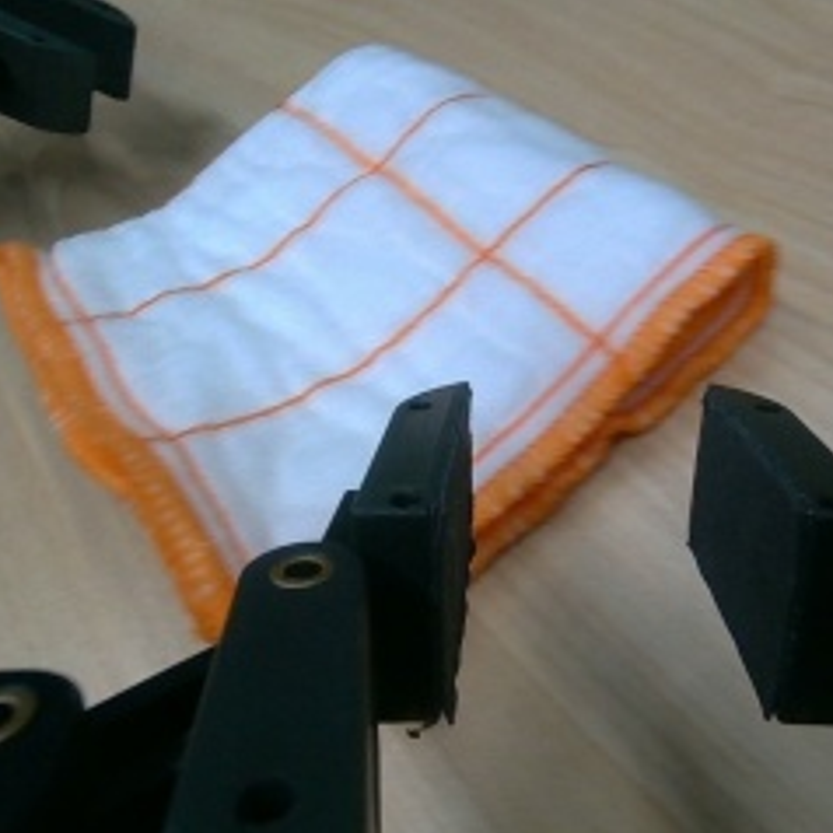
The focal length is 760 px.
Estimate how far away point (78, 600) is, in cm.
15.9
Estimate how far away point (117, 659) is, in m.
0.150
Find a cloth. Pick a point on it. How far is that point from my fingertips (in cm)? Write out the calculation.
Where the fingertips would meet: at (569, 460), depth ≈ 11.2 cm
Cloth: at (411, 246), depth ≈ 17.5 cm
Ahead = object depth − fingertip depth = 17.5 − 11.2 = 6.3 cm
Right of the fingertips ≈ -3.1 cm
Down from the fingertips ≈ -4.5 cm
Straight-line distance = √(ahead² + right² + down²) = √(6.3² + (-3.1)² + (-4.5)²) = 8.3 cm
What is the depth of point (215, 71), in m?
0.293
